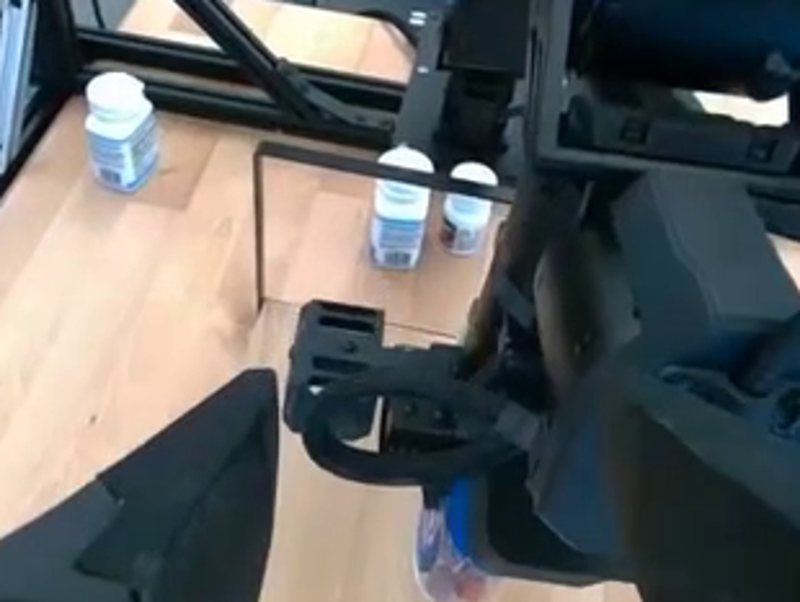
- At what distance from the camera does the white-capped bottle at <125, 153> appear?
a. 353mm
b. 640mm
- b.
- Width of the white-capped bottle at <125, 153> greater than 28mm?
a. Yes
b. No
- a.
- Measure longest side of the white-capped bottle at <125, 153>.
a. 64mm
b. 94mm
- b.
